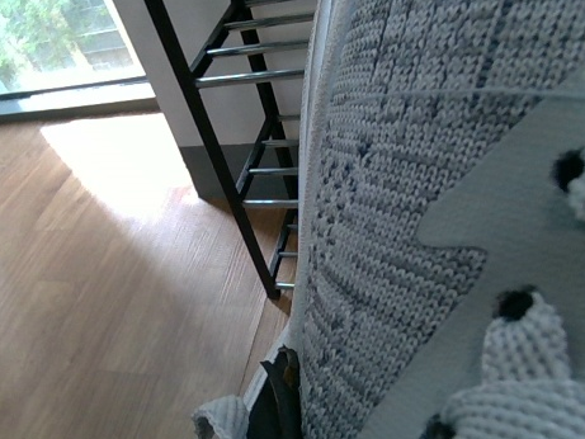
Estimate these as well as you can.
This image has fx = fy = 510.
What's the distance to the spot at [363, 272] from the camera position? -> 3in
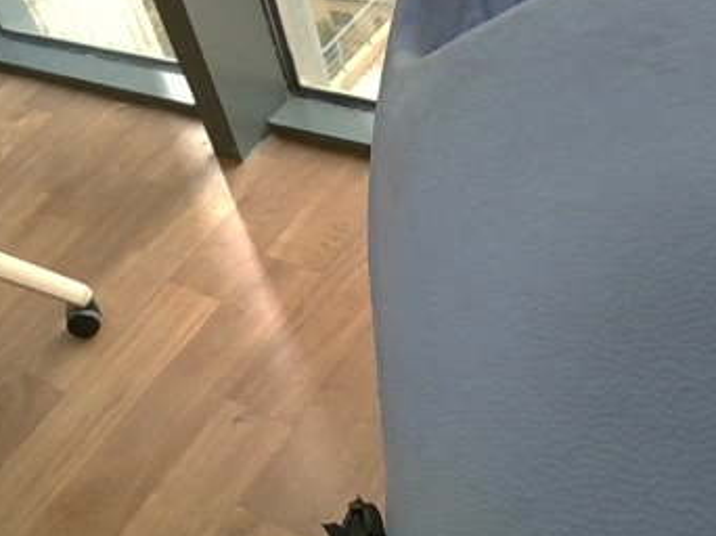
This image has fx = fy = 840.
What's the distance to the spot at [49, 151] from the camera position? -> 59in
